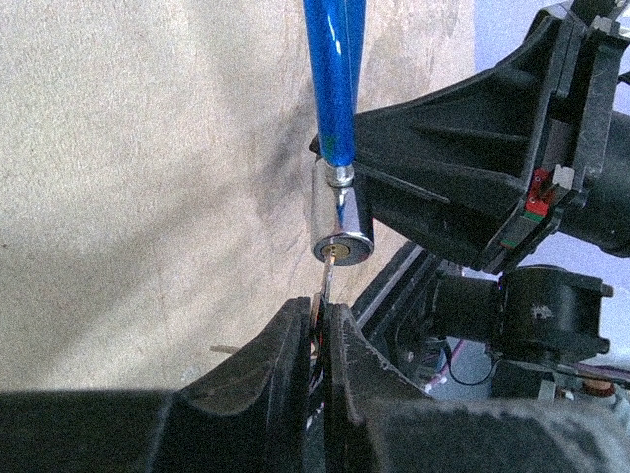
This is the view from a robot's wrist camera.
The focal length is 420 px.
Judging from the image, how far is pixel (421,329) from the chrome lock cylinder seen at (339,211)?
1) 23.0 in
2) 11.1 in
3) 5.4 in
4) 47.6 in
2) 11.1 in
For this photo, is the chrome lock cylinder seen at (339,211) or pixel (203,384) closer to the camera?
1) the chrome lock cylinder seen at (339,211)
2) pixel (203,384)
2) pixel (203,384)
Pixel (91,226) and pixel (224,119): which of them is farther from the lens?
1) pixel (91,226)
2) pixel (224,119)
2) pixel (224,119)
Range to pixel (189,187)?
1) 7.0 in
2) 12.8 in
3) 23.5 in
1) 7.0 in
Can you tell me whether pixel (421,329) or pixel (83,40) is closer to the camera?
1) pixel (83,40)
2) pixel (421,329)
1) pixel (83,40)
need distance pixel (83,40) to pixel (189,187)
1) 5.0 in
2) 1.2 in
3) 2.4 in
3) 2.4 in
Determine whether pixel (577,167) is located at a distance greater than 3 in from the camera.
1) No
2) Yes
2) Yes
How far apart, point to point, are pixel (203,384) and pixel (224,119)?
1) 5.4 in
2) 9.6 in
1) 5.4 in
